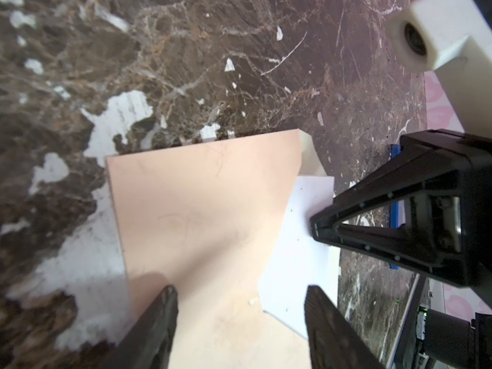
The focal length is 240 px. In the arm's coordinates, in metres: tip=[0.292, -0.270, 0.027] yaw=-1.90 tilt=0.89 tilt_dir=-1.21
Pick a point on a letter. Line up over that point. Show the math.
Letter: pixel (295, 244)
Going straight down, the gripper lands at: (205, 282)
Error right in the image: about 0.071 m
Error up in the image: about 0.003 m
Image right, in the arm's axes = (cos(yaw), sin(yaw)) = (cos(-1.90), sin(-1.90)) = (-0.323, -0.946)
Image up, in the arm's axes = (-sin(yaw), cos(yaw)) = (0.946, -0.323)
Move = error right * image right + error up * image up = 0.071 * (-0.323, -0.946) + 0.003 * (0.946, -0.323) = (-0.020, -0.068) m
New position = tip + move = (0.292, -0.270) + (-0.020, -0.068) = (0.272, -0.338) m
Distance to move = sqrt((-0.020)^2 + (-0.068)^2) = 0.071 m
Lined up before the move (within 0.02 m)? 0.071 >= 0.02, so no
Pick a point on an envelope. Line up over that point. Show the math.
Envelope: pixel (202, 207)
Going straight down, the gripper lands at: (205, 282)
Error right in the image: about -0.002 m
Error up in the image: about 0.032 m
Image right, in the arm's axes = (cos(yaw), sin(yaw)) = (cos(-1.90), sin(-1.90)) = (-0.323, -0.946)
Image up, in the arm's axes = (-sin(yaw), cos(yaw)) = (0.946, -0.323)
Move = error right * image right + error up * image up = -0.002 * (-0.323, -0.946) + 0.032 * (0.946, -0.323) = (0.031, -0.008) m
New position = tip + move = (0.292, -0.270) + (0.031, -0.008) = (0.323, -0.278) m
Distance to move = sqrt(0.031^2 + (-0.008)^2) = 0.032 m
Lined up before the move (within 0.02 m)? 0.032 >= 0.02, so no
